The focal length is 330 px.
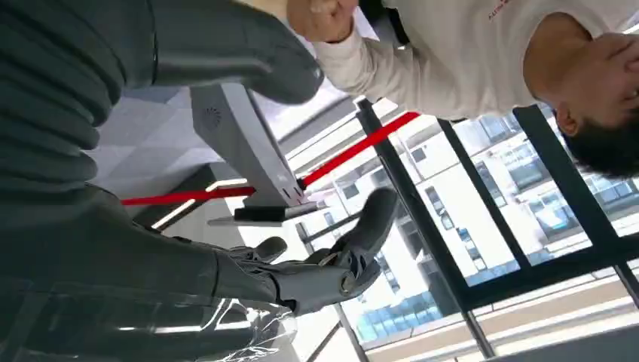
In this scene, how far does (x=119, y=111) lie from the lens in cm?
185.8

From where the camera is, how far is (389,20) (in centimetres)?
89.6

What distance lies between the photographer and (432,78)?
89.4 centimetres

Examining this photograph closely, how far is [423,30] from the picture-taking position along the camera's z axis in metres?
0.851

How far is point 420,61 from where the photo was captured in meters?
0.900
